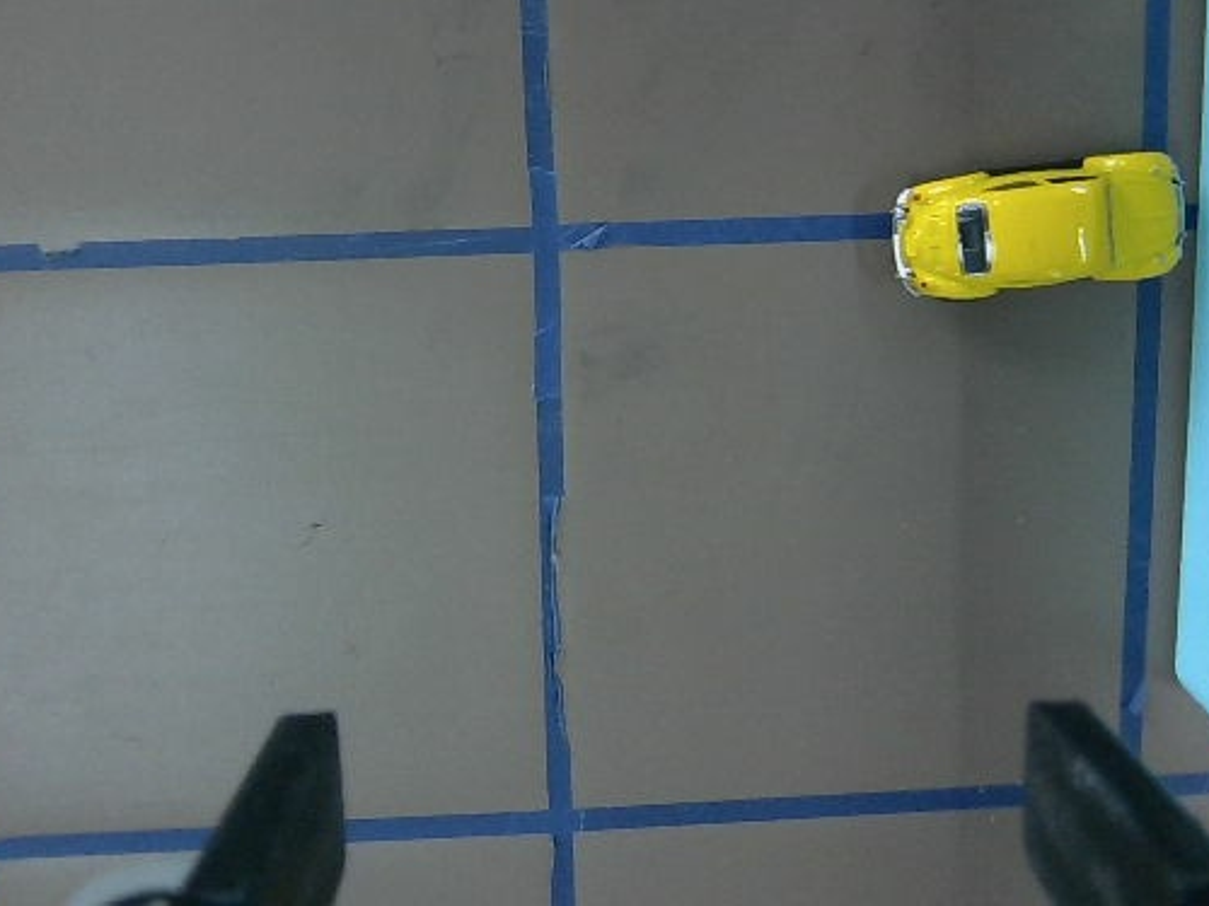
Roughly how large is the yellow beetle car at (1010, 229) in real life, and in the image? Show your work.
Real size ≈ 10.3 cm
Edge pixels: (893, 244), (1183, 209)
Size in the image = √((1183 − 893)² + (244 − 209)²) = 292 px
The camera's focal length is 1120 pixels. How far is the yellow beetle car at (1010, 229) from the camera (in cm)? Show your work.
Distance from the camera = focal length × real size ÷ size in the image = 1120 × 10.3 ÷ 292 = 39.5 cm
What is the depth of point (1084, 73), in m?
0.432
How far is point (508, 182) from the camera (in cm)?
42.8
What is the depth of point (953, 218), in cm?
41.0
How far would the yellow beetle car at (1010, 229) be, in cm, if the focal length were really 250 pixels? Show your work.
Distance from the camera = focal length × real size ÷ size in the image = 250 × 10.3 ÷ 292 = 8.8 cm
